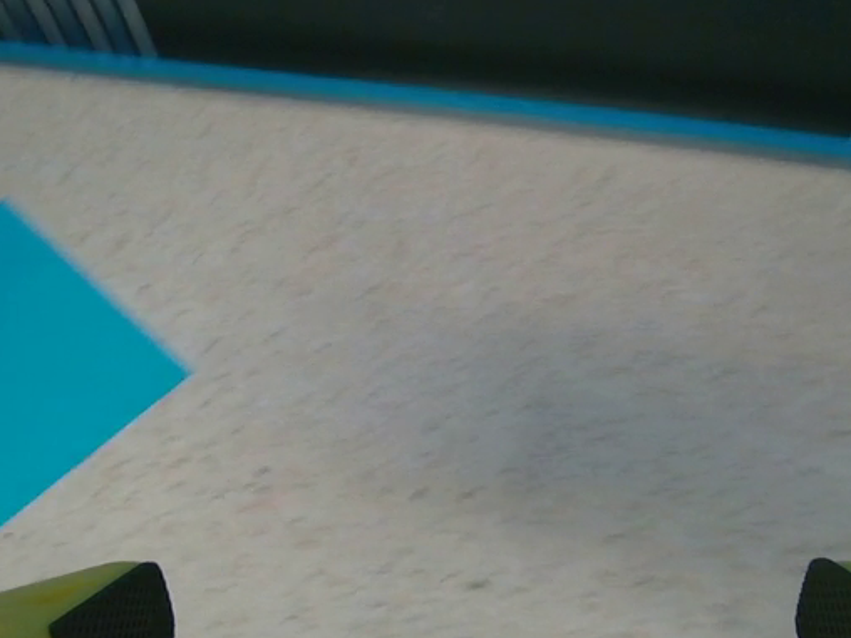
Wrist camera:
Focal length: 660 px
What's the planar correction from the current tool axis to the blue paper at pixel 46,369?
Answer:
Left by 21.6 cm, down by 7.9 cm
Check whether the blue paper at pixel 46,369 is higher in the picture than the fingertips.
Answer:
Yes
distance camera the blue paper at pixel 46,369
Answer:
32.4 cm
